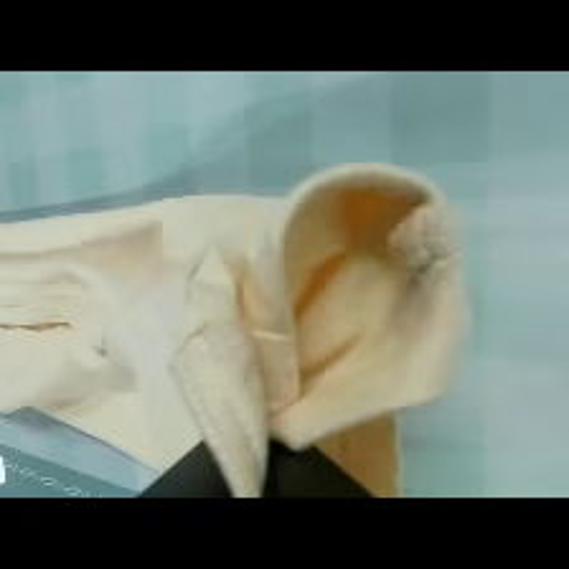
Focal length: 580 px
The depth of the spot at (529, 313) is 0.217 m.
Of the spot at (367, 163) and the spot at (74, 105), the one farther from the camera is the spot at (74, 105).
Measured from the camera, the spot at (471, 92) is 0.213 m away.
Seen from the camera, the spot at (275, 450) lies at a depth of 0.159 m.
